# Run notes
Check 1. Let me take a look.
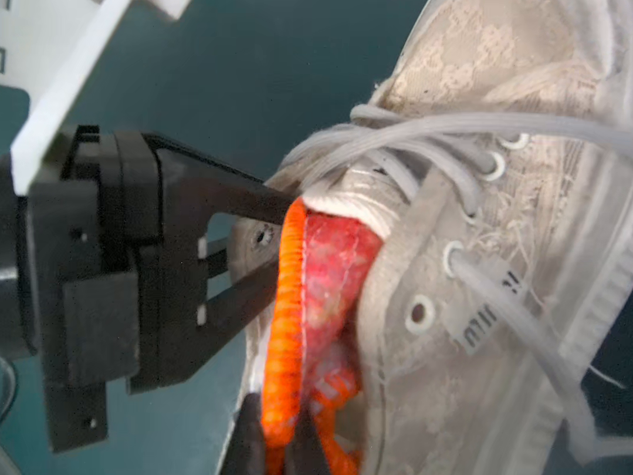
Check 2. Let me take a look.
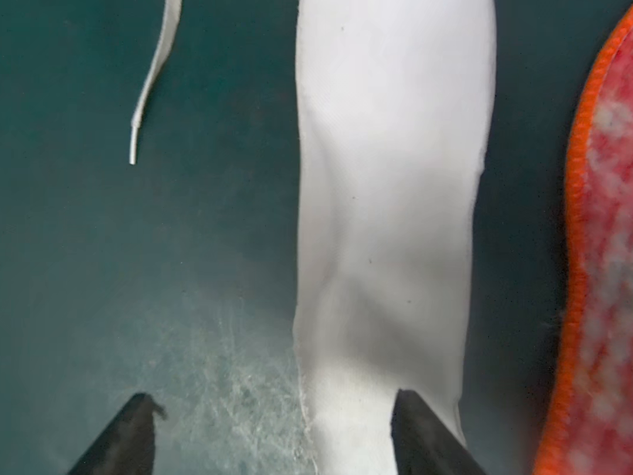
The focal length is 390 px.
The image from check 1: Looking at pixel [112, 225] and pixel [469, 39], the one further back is pixel [469, 39].
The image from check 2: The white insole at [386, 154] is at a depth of 165 mm.
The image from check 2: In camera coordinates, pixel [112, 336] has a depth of 197 mm.
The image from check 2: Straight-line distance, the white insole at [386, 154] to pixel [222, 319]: 104 mm.
